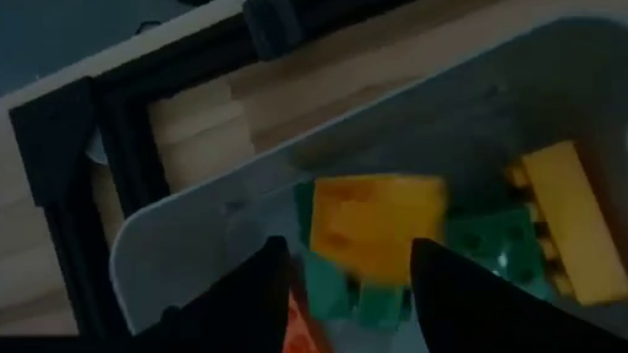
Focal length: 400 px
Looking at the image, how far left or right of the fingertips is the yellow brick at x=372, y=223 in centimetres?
1.0 to the right
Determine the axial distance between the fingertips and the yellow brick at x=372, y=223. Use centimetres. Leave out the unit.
4.1
